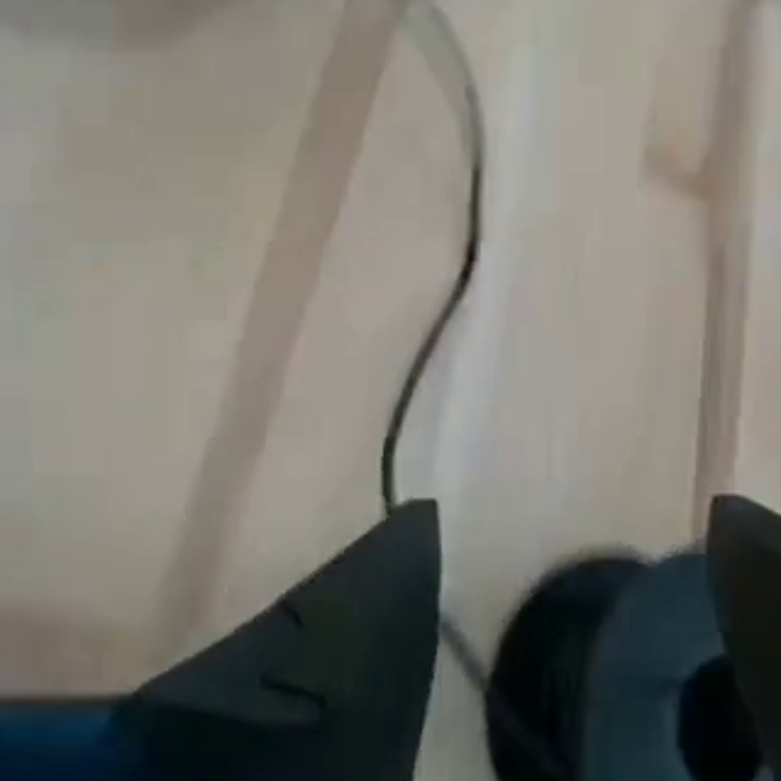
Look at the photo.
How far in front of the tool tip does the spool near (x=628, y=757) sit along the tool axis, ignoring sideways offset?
About 0.014 m, forward only.
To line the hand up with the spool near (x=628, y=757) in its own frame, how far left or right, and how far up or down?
It's 0.013 m right and 0.053 m down in the gripper's frame.
